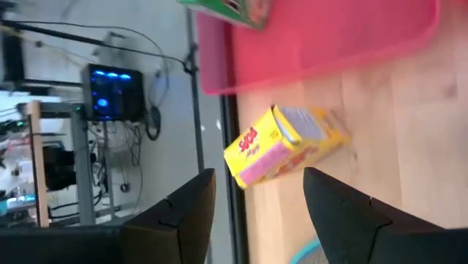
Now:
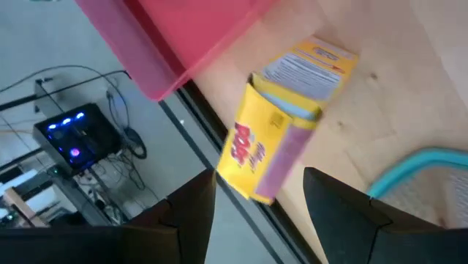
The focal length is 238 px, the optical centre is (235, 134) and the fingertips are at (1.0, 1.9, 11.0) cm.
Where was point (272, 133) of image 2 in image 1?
[268, 141]
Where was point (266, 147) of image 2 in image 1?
[260, 148]
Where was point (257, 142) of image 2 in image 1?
[257, 143]
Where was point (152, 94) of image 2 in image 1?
[206, 90]
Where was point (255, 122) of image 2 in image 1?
[262, 131]
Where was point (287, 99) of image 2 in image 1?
[286, 127]
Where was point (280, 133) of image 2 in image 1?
[272, 142]
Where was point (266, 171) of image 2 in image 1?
[253, 163]
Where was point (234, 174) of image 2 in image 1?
[233, 156]
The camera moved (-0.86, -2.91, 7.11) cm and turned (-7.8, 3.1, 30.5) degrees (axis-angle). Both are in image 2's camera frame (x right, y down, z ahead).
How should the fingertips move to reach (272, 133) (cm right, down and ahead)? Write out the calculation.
Match in image 1: (268, 141)
Lens distortion: small
With the camera's turn undone = (268, 141) rotated by (7.8, -3.1, -30.5) degrees = (246, 96)
Parallax in y = 96 - 133 = -37 px
Pixels from centre = 96 - 134 = -38 px
Depth = (focal length * move down - pixels from centre * move ahead) / parallax = (238 * (-2.91) - (-38) * 7.11) / (-37) = (-692.58 - (-270.18)) / (-37) = -422.4 / (-37) = 11.4 cm
Right of the camera = (x - centre x) * depth / focal length = (272 - 235) * 11.4 / 238 = 1.8 cm
Down from the camera = (y - centre y) * depth / focal length = (133 - 134) * 11.4 / 238 = 0.0 cm
From the fingertips = (right, down, depth) - fingertips = (1.8, 0.0, 11.4) - (1.0, 1.9, 11.0) = (0.8, -1.9, 0.4) cm
If I closed now, would that point be between the fingertips? maybe
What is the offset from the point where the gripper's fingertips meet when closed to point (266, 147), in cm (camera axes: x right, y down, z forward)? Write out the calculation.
Match in image 1: (260, 148)
Lens distortion: small
With the camera's turn undone = (260, 148) rotated by (7.8, -3.1, -30.5) degrees = (243, 106)
Parallax in y = 106 - 147 = -41 px
Pixels from centre = 106 - 134 = -28 px
Depth = (focal length * move down - pixels from centre * move ahead) / parallax = (238 * (-2.91) - (-28) * 7.11) / (-41) = (-692.58 - (-199.08)) / (-41) = -493.5 / (-41) = 12.0 cm
Right of the camera = (x - centre x) * depth / focal length = (266 - 235) * 12.0 / 238 = 1.6 cm
Down from the camera = (y - centre y) * depth / focal length = (147 - 134) * 12.0 / 238 = 0.7 cm
From the fingertips = (right, down, depth) - fingertips = (1.6, 0.7, 12.0) - (1.0, 1.9, 11.0) = (0.6, -1.2, 1.0) cm
If I closed now, would that point be between the fingertips? maybe
